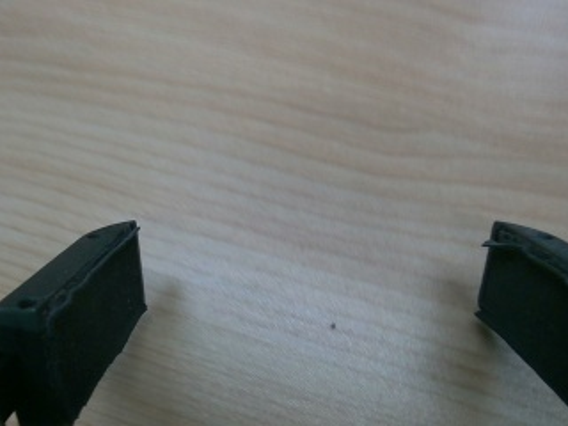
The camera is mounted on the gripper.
Operator: camera to the spot at (487, 70) distance pls
Roughly is fine. Write numbers in words.
Robot: Fourteen centimetres
Operator: camera to the spot at (270, 316) distance pls
Roughly is fine. Write numbers in words.
Robot: Ten centimetres
Operator: camera to the spot at (290, 94) distance pls
Roughly is fine. Write numbers in words.
Robot: Fourteen centimetres
Operator: camera to the spot at (336, 105) distance pls
Roughly is fine. Write numbers in words.
Robot: Thirteen centimetres
Operator: camera to the spot at (281, 192) distance pls
Roughly is fine. Write numbers in words.
Robot: Twelve centimetres
Operator: camera to the spot at (291, 338) distance pls
Roughly is fine. Write numbers in words.
Robot: Ten centimetres
Operator: How far is the spot at (453, 350) to the spot at (291, 338)? Roughly is fine. Write numbers in words.
Robot: Four centimetres
Operator: Estimate the real-world distance between the spot at (270, 316) and the spot at (487, 70). Roughly is fine. Write numbers in words.
Robot: Twelve centimetres
